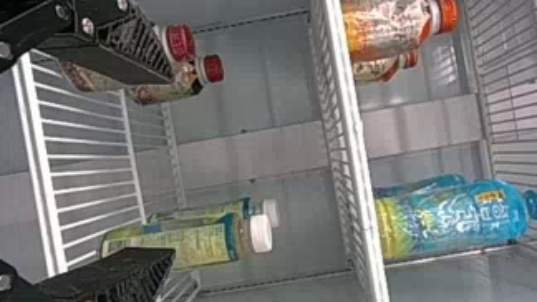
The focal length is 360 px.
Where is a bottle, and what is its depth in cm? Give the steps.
Position in the image: (476, 214)
Endpoints: (465, 185), (475, 245)
Size in the image = sqrt((475 - 465)^2 + (245 - 185)^2) = 61 px
Physical size ≈ 6.3 cm
Depth = focal length * physical size / size in the image = 360 * 6.3 / 61 = 37.2 cm
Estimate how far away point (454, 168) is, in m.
0.657
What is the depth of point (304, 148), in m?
0.651
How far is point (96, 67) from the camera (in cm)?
14.8
